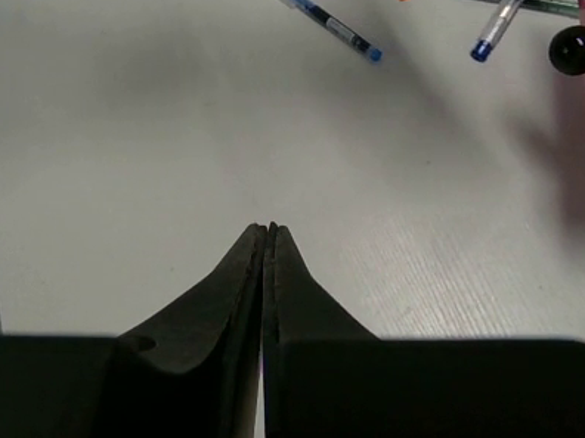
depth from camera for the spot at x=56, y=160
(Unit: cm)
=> 48.6cm
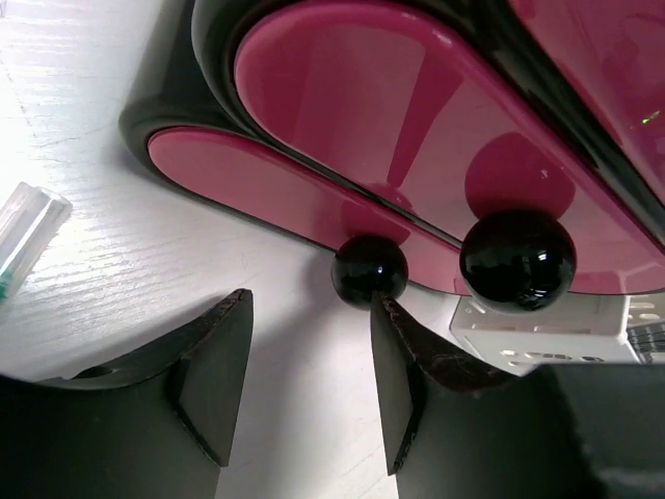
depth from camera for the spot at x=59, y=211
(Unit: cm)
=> 12.8cm
